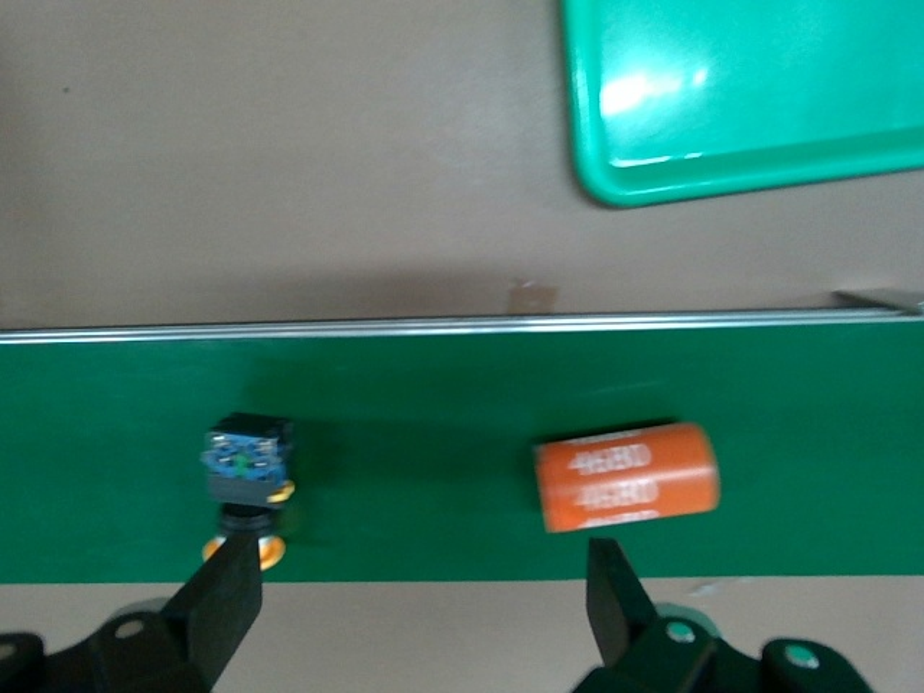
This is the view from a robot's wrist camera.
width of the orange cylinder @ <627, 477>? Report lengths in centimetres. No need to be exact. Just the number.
4
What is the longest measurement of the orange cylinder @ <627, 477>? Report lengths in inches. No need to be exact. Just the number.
3
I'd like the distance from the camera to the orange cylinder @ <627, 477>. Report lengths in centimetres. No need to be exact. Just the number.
27
